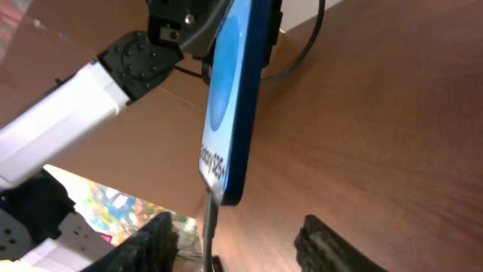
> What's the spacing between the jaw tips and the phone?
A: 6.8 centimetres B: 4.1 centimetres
A
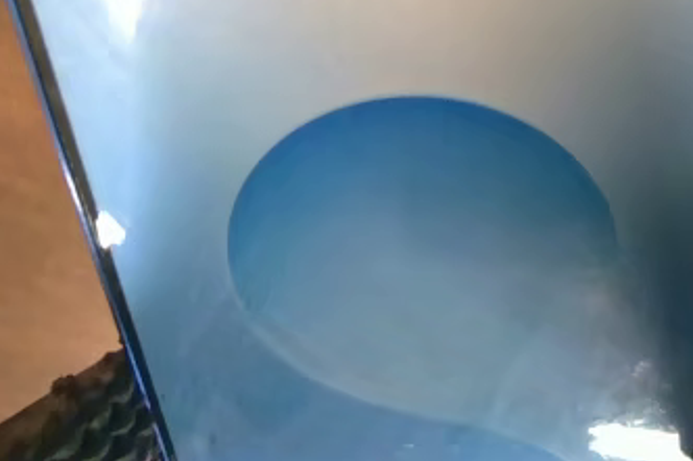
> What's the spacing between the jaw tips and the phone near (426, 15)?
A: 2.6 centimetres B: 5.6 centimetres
B
